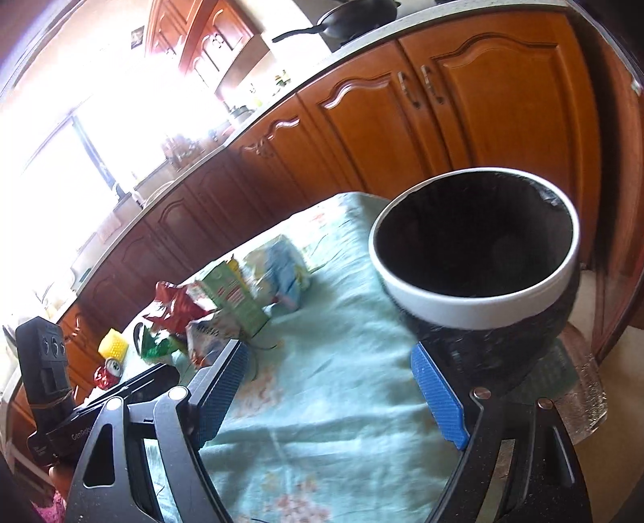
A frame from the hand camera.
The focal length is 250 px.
<question>Tell me the distance from the camera to the bin seen at <475, 302>. Measure in inches. Roughly is fine. Don't use digits.</question>
<answer>Five inches</answer>
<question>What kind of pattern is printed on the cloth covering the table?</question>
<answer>Floral</answer>
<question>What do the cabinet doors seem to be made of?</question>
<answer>They seem to be made of polished, reddish-brown wood.</answer>
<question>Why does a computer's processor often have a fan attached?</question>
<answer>The fan carries heat away so that the processor doesn't overheat and slow down.</answer>
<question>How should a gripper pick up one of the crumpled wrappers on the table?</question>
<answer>Pinch it gently by a raised fold so that it doesn't slip out or tear.</answer>
<question>Relative to the camera, is the spot at <375, 426> nearer than the cloth seen at <322, 362>? Answer yes or no.</question>
<answer>Yes</answer>
